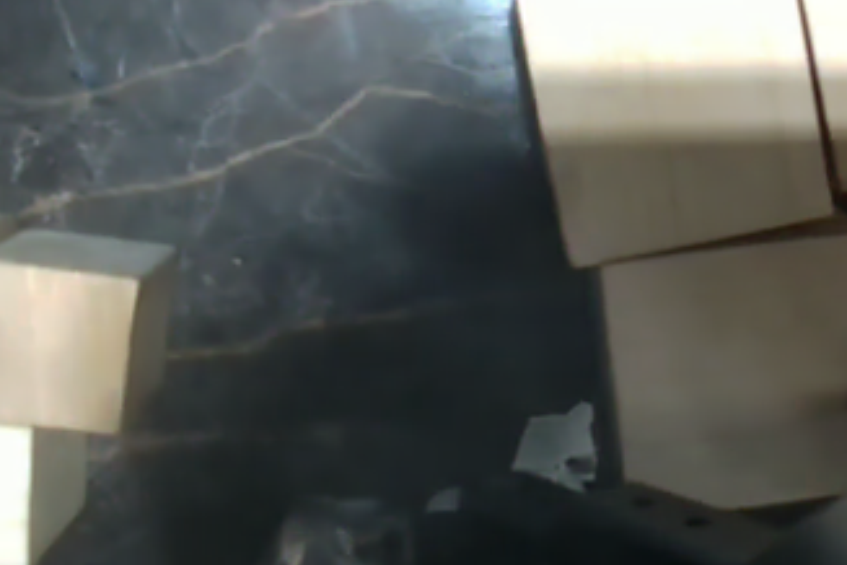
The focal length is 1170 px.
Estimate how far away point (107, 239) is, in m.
0.245
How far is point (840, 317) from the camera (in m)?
0.209
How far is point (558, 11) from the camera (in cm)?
19.9
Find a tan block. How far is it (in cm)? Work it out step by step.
Location: (68, 291)
Opposite edges: (57, 425), (76, 237)
Span in pixels = √((76 - 57)² + (425 - 237)²) = 189 px
Physical span ≈ 3.7 cm
Distance = focal length × physical span / span in pixels = 1170 × 3.7 / 189 = 22.9 cm
